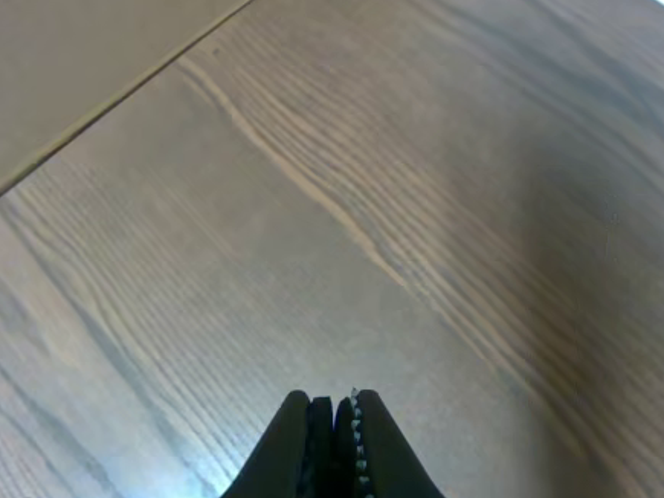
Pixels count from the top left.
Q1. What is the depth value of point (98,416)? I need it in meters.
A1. 0.355 meters

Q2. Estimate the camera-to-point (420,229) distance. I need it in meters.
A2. 0.383 meters

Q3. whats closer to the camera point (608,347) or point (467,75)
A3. point (608,347)

